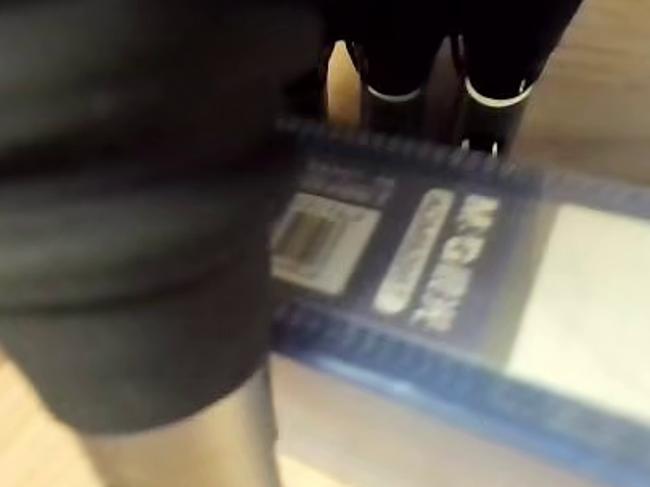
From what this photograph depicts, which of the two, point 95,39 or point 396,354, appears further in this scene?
point 396,354

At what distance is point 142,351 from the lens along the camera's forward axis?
0.181 feet

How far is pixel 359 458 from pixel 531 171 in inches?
3.32

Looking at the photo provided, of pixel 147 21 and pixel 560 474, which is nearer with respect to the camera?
pixel 147 21

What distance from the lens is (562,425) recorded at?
0.070m

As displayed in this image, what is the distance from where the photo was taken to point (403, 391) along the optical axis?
75 millimetres

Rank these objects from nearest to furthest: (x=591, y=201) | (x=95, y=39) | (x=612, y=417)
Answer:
(x=95, y=39) → (x=612, y=417) → (x=591, y=201)

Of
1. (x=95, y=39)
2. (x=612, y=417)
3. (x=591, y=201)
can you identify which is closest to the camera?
(x=95, y=39)

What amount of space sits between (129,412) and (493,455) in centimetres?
5.8

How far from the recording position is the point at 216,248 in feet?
0.176

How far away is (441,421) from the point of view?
0.247 ft

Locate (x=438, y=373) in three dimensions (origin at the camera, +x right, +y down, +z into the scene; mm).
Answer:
(18, 21, 75)

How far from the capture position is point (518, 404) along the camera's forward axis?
72 millimetres

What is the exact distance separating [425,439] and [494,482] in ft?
0.059

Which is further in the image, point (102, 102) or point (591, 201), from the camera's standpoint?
point (591, 201)

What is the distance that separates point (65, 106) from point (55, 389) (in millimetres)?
37

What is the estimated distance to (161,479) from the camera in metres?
0.066

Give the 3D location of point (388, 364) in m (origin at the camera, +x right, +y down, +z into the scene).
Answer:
(0.010, 0.019, 0.076)

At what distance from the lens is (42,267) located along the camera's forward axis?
0.049m

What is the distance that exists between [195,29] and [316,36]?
0.65 inches

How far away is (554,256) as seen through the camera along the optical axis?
87mm

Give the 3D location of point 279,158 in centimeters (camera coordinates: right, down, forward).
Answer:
(-0.6, -1.0, 6.3)

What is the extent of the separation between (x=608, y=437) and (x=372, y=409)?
0.037m
